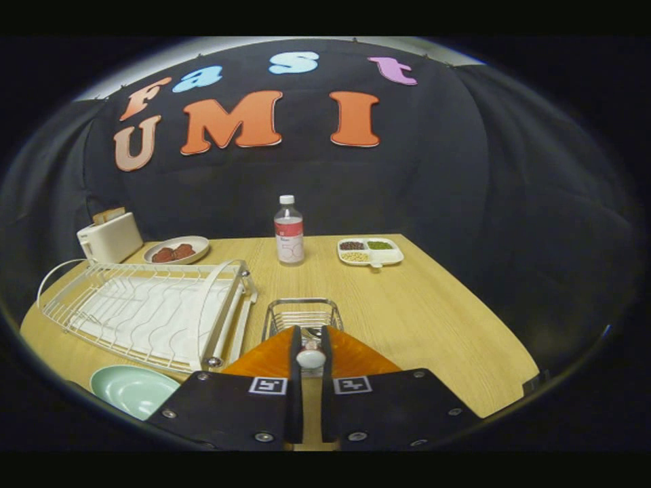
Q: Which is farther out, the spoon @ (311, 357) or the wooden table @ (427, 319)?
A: The wooden table
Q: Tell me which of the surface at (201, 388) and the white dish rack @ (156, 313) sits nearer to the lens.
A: The surface at (201, 388)
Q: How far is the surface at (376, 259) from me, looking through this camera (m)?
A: 0.459 m
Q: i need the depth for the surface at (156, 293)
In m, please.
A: 0.278 m
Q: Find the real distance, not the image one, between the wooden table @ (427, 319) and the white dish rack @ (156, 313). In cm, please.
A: 53.0 cm
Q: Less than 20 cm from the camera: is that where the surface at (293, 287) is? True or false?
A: False
